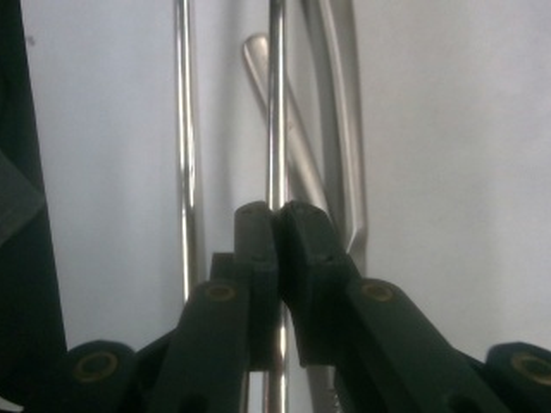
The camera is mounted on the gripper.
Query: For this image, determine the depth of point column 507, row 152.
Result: The camera is 7 inches from point column 507, row 152.
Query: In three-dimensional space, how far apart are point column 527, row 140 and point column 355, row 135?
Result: ~3 inches
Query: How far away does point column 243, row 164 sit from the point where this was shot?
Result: Depth: 6 inches.
